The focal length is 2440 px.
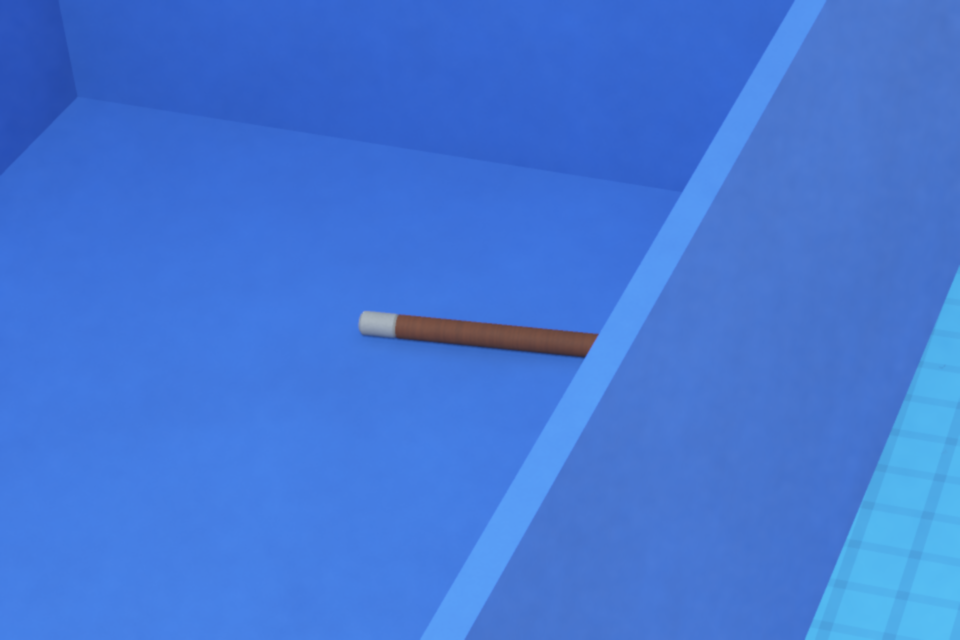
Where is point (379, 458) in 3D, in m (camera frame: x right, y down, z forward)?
(-0.035, 0.048, 0.849)

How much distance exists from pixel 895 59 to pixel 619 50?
0.693 ft

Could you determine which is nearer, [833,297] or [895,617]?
[833,297]

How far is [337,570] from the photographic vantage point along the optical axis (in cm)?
80.4

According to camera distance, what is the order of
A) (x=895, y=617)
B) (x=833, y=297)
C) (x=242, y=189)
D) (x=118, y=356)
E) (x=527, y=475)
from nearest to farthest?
1. (x=527, y=475)
2. (x=833, y=297)
3. (x=895, y=617)
4. (x=118, y=356)
5. (x=242, y=189)

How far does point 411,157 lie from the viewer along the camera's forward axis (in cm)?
100.5

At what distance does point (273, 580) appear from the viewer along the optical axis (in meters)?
0.80

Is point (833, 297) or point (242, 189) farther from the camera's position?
point (242, 189)

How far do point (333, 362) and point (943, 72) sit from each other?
0.800ft

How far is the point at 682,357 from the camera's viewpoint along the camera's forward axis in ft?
1.88

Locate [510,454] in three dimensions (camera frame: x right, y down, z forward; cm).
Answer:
(1.1, 4.7, 84.6)

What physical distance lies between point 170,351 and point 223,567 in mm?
126

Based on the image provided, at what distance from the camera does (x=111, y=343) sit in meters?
0.92

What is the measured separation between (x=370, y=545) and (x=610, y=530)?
280mm

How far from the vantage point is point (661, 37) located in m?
0.93

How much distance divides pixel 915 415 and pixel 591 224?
6.55 inches

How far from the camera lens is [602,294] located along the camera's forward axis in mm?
918

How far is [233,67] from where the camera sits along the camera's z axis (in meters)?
1.02

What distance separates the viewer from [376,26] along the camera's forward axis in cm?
98.0

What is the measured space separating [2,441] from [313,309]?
0.13m

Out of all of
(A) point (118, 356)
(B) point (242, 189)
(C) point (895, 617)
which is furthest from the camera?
(B) point (242, 189)

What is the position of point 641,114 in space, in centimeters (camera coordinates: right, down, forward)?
(6.3, -8.1, 95.5)
